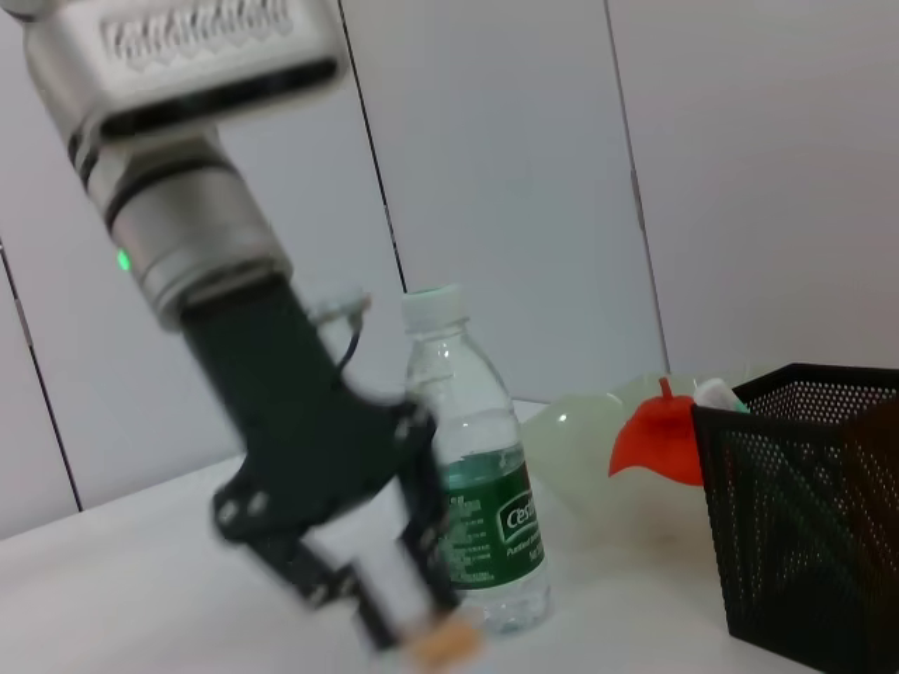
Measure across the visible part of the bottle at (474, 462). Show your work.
Real size ~ 17.7 cm
Opposite edges: (439, 288), (509, 632)
Apparent size = sqrt((509 - 439)**2 + (632 - 288)**2) = 351 px
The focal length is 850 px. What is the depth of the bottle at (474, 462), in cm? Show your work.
Depth = focal length * real size / apparent size = 850 * 17.7 / 351 = 42.9 cm
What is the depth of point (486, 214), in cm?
85.8
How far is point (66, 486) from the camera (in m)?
0.83
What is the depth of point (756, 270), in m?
0.62
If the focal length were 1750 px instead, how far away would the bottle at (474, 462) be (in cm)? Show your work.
Depth = focal length * real size / apparent size = 1750 * 17.7 / 351 = 88.2 cm
